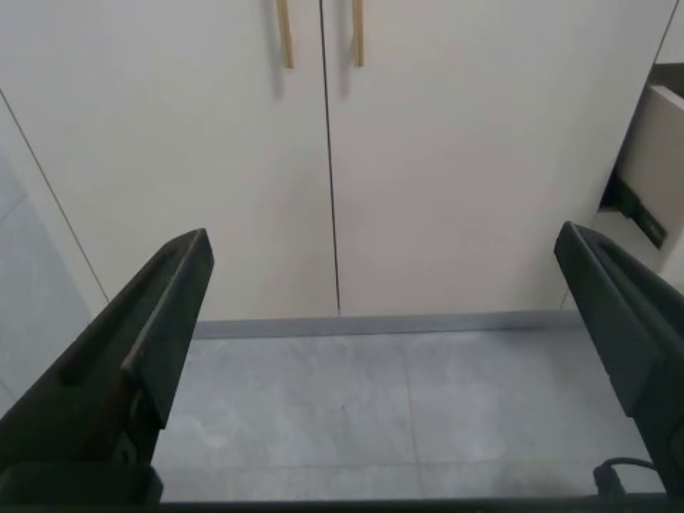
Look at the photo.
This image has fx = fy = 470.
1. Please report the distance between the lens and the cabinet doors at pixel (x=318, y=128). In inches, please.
24.7 in
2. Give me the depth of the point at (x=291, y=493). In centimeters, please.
72.3 cm
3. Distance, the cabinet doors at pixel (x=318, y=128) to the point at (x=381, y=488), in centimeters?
56.4 cm
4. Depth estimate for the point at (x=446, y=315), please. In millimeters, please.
940 mm
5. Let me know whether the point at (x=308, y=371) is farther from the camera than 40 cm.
yep
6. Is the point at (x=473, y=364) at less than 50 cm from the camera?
nope
